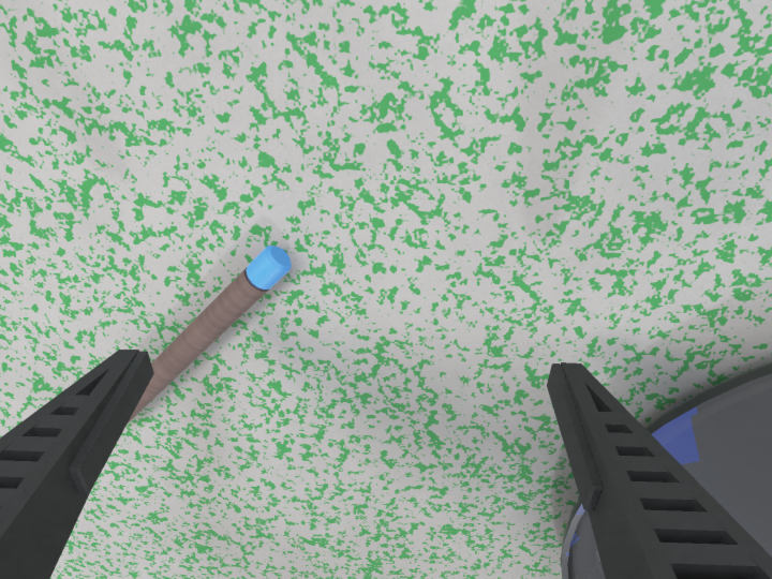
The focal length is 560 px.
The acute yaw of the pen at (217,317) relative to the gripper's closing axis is 47 deg.
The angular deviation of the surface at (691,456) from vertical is 90 deg.
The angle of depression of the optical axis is 58 deg.
